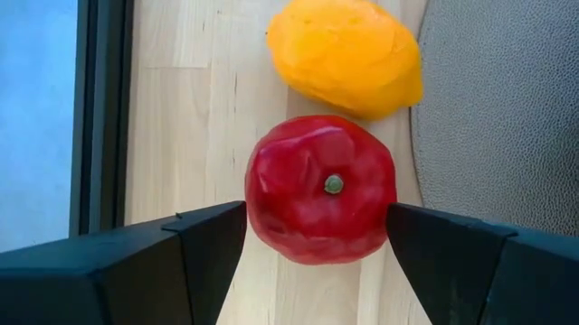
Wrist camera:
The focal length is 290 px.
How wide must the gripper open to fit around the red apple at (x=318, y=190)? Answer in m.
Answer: 0.056 m
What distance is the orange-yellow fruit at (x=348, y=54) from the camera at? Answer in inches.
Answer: 5.0 in
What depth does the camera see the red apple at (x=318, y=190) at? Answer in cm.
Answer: 10.5 cm
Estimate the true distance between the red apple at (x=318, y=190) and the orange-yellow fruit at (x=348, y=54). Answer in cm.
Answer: 6.3 cm
